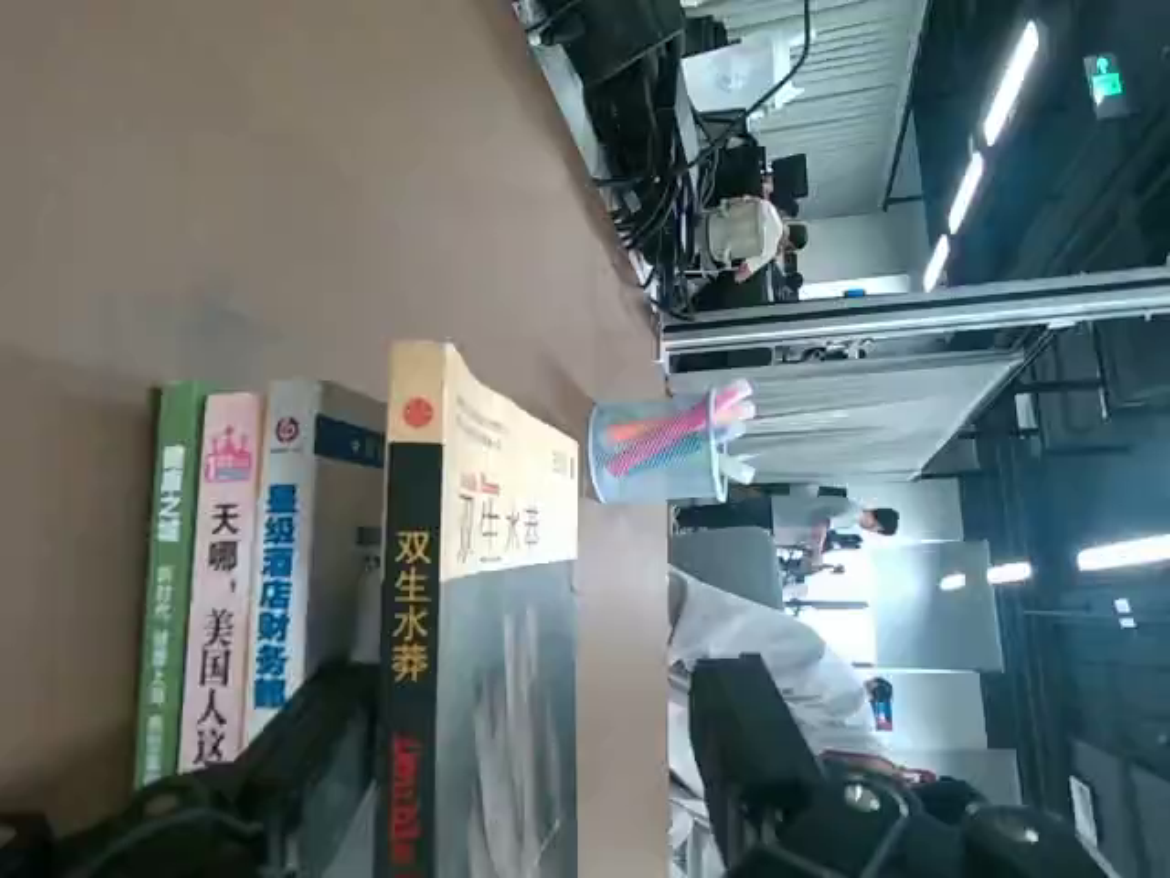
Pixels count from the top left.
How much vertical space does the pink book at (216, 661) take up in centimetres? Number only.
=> 3.0
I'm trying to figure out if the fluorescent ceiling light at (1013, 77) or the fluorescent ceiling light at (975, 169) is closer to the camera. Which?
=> fluorescent ceiling light at (1013, 77)
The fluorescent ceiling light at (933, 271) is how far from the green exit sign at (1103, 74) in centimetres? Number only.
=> 188.5
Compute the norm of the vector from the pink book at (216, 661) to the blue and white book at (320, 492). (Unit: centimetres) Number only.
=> 4.5
